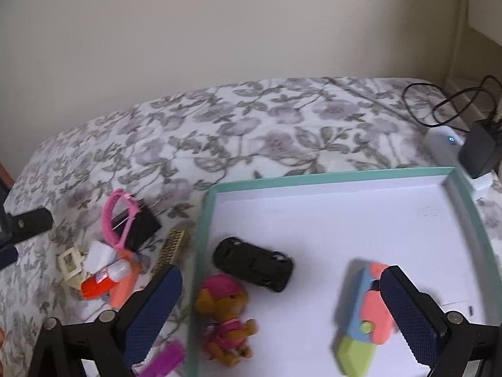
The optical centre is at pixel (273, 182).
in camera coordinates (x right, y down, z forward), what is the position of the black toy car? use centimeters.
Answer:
-2.1, 6.0, 20.0
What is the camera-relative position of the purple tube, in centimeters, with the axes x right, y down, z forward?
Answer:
-9.8, 14.8, 16.9
